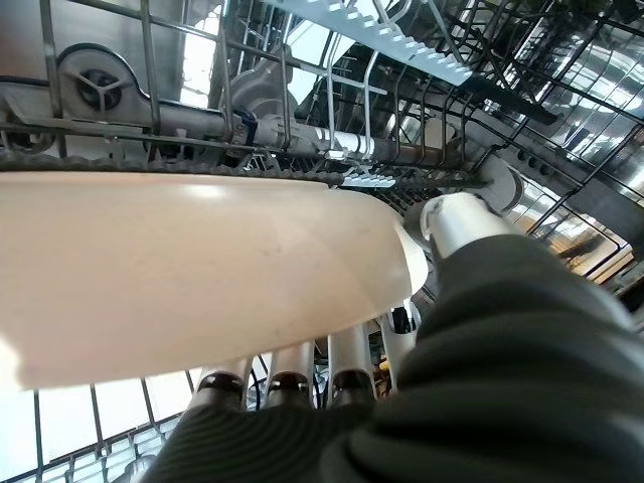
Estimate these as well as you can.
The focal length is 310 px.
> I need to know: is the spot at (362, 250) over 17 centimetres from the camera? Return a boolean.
false
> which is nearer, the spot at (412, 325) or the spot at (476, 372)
the spot at (476, 372)
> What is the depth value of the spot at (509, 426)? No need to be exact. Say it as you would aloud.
four centimetres
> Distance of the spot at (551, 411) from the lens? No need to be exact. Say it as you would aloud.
four centimetres
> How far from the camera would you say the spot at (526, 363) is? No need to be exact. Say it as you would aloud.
four centimetres
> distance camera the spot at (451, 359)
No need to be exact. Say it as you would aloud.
five centimetres
